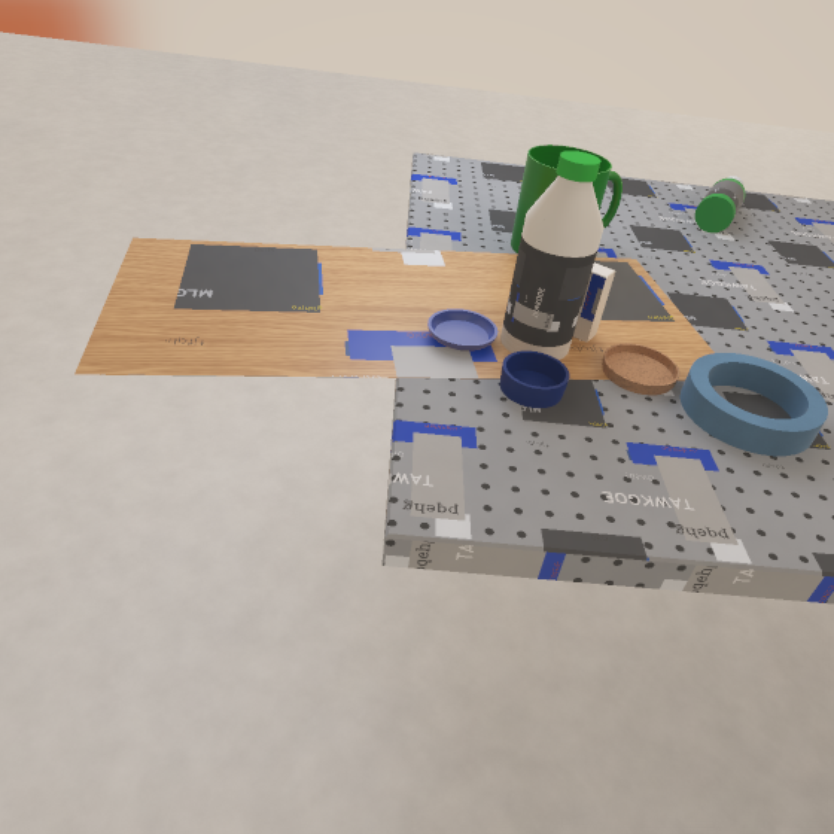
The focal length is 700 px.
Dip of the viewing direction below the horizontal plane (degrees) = 38°
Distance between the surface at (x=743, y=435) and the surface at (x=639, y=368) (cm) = 11 cm
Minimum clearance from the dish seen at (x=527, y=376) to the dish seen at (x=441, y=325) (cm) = 3 cm
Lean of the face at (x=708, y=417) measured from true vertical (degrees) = 0°
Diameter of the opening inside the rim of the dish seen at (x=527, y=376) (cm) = 5 cm
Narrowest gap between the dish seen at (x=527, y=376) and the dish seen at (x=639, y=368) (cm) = 5 cm
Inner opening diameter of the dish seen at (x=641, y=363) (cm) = 6 cm
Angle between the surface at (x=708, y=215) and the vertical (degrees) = 0°
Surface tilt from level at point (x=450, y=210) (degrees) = 0°
